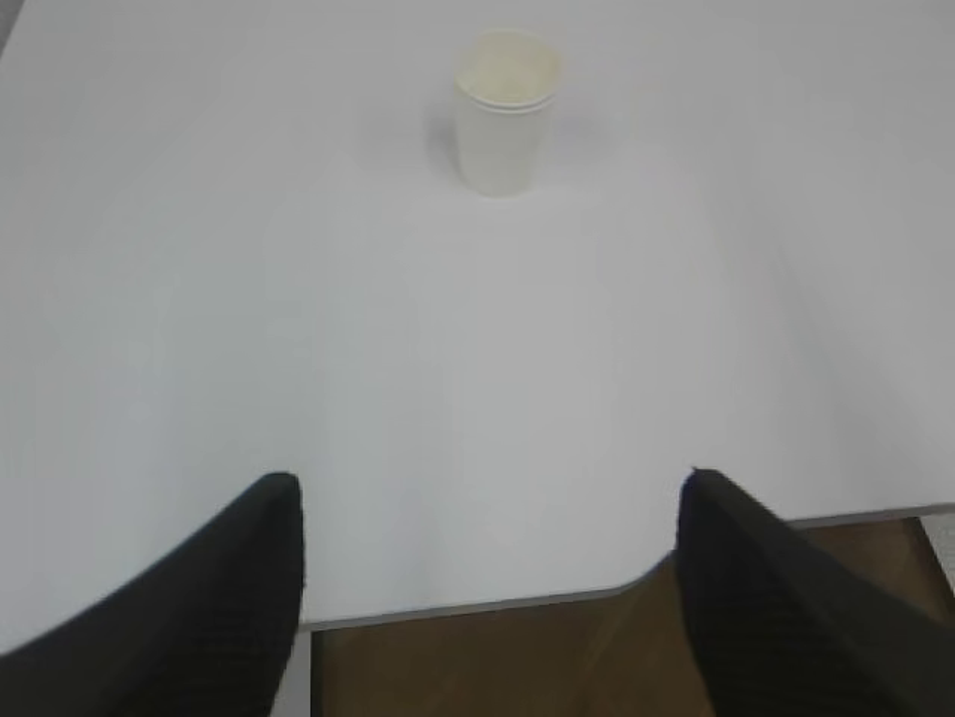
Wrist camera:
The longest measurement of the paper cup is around 10 centimeters.
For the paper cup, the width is 6 centimeters.
